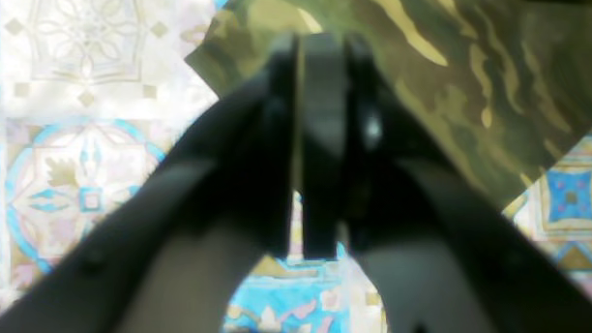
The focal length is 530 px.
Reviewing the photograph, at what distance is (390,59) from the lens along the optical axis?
0.855 feet

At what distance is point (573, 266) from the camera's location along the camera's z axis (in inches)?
11.41

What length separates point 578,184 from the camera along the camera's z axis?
0.946 feet

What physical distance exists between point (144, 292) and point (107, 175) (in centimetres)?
21.9

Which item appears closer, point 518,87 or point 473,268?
point 473,268

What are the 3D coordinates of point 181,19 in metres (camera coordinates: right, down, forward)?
(-0.058, -0.075, 0.265)

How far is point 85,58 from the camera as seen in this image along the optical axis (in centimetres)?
26.5

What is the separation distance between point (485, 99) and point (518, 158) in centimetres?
3.7

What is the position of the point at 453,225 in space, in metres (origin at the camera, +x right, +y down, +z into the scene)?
(0.021, 0.008, 0.070)

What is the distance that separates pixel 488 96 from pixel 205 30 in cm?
15.0

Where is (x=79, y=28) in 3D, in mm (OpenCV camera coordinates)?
(-109, -70, 263)

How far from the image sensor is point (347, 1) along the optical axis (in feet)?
0.839

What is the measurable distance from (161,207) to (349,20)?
0.205m

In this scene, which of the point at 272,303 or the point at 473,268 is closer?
the point at 473,268

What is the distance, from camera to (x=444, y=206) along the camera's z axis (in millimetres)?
73

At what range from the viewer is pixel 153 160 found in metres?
0.270

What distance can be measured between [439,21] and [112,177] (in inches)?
7.17

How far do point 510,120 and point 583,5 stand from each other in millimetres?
70

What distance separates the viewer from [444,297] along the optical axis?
70mm

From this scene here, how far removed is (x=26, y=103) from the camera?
0.266 m
